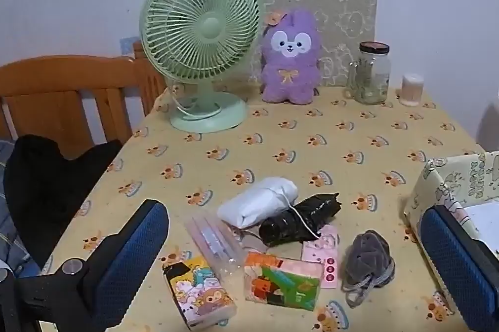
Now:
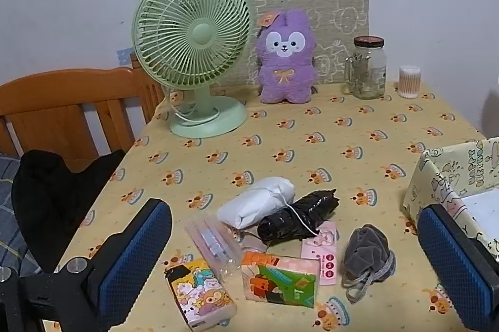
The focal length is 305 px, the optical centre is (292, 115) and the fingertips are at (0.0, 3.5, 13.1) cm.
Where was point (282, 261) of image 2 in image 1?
[286, 263]
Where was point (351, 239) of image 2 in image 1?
[353, 244]
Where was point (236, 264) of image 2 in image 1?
[237, 263]
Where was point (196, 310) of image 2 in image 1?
[195, 309]
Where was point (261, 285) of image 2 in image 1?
[262, 287]
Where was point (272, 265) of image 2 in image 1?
[276, 267]
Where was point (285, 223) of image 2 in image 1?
[288, 225]
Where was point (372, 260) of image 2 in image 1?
[374, 265]
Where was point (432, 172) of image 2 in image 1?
[436, 182]
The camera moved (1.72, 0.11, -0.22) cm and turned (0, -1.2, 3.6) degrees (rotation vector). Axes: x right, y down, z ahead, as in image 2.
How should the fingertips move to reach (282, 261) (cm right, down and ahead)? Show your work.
In image 1: (286, 263)
Lens distortion: large, but it mostly cancels out here
Corrected for the turn = (286, 263) rotated by (0, 1.2, -3.6) degrees = (302, 263)
Disparity in x = 302 - 282 = 20 px
Pixels from centre = 302 - 292 = 10 px
Depth = (focal length · move right - pixels from centre · move ahead) / disparity = (305 · 1.72 - 10 · (-0.22)) / 20 = (524.6 - (-2.2)) / 20 = 526.8 / 20 = 26.3 cm
Right of the camera ≈ -1.0 cm
Down from the camera ≈ 13.6 cm
Offset = (right, down, depth) - fingertips = (-1.0, 13.6, 26.3) - (0.0, 3.5, 13.1) = (-1.0, 10.1, 13.2) cm
Between the fingers? no
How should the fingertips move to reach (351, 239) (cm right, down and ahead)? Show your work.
In image 1: (353, 244)
Lens distortion: too large to triangulate
Estimated depth ≈ 28.6 cm
Right of the camera ≈ 5.9 cm
Down from the camera ≈ 12.5 cm
Offset = (right, down, depth) - fingertips = (5.9, 12.5, 28.6) - (0.0, 3.5, 13.1) = (5.9, 9.0, 15.5) cm
Between the fingers? no
